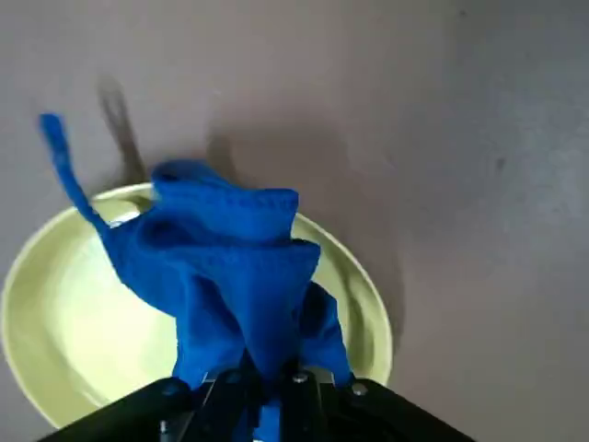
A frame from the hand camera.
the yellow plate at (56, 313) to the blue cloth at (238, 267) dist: 5.2 in
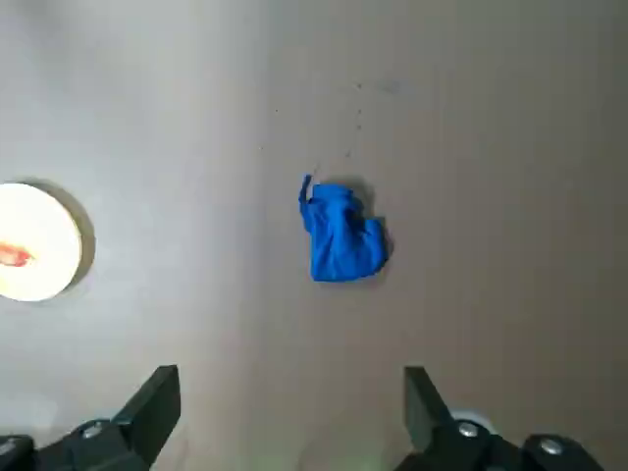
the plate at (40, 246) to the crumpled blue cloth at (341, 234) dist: 18.6 in
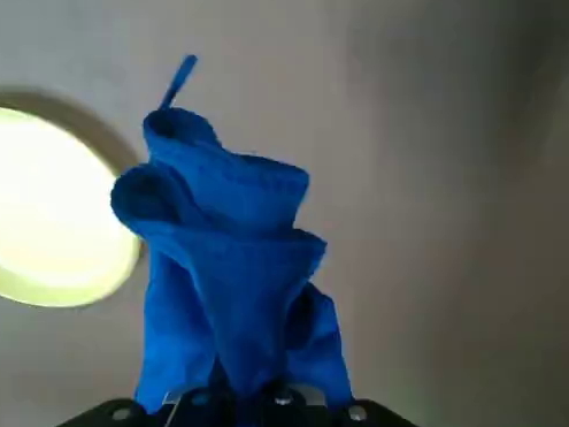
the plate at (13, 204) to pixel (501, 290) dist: 16.4 in
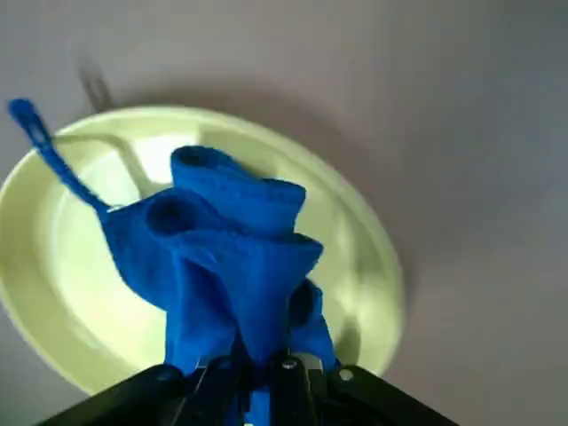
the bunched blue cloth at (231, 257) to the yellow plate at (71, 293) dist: 4.9 in
